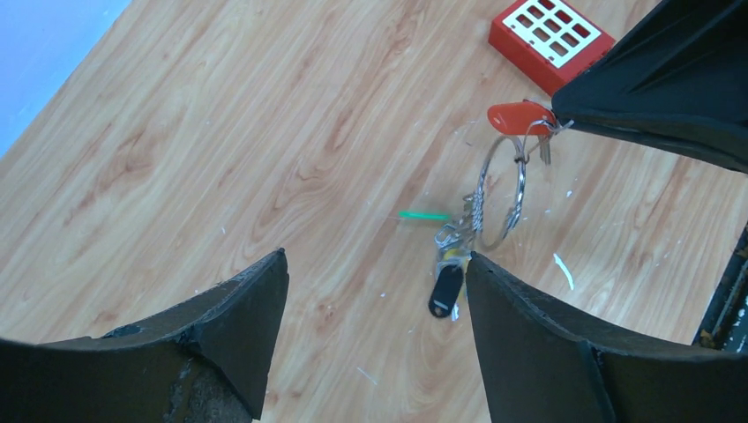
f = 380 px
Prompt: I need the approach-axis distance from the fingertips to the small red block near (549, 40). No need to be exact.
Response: 27 cm

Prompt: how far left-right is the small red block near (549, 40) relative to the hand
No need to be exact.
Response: 16 cm right

